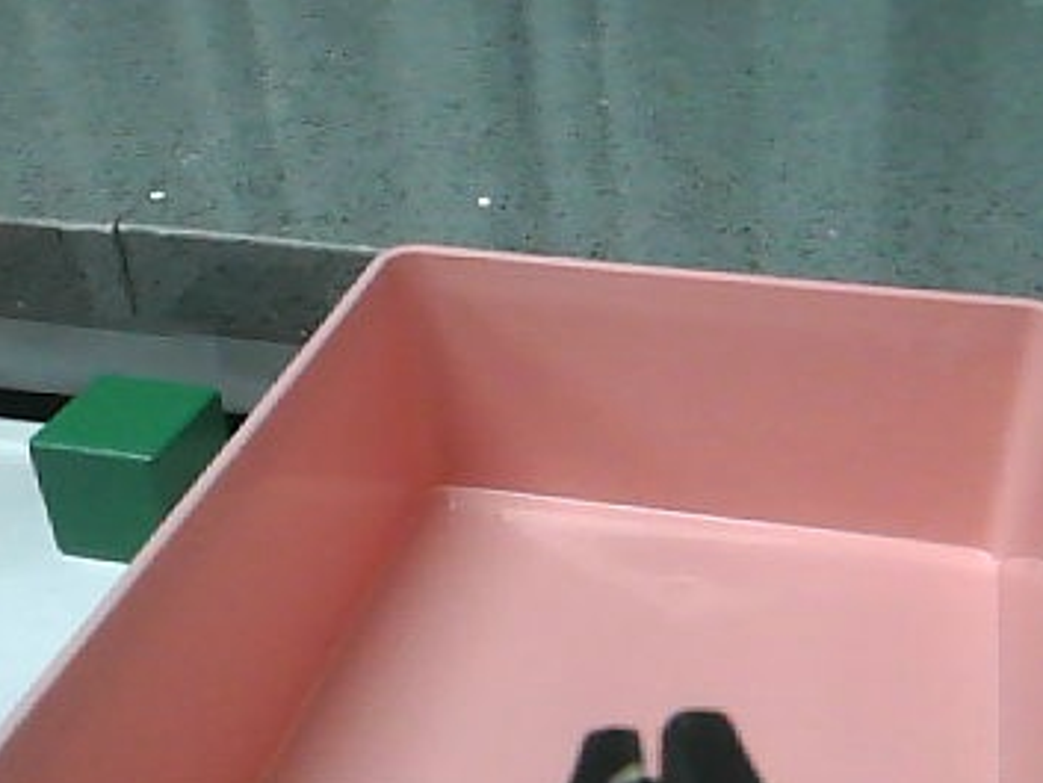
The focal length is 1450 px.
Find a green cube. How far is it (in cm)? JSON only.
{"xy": [113, 462], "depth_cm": 50.5}
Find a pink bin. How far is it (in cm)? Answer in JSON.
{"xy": [542, 500], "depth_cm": 55.7}
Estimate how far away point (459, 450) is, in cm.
55.5
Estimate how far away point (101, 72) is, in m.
0.675
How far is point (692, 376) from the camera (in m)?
0.520
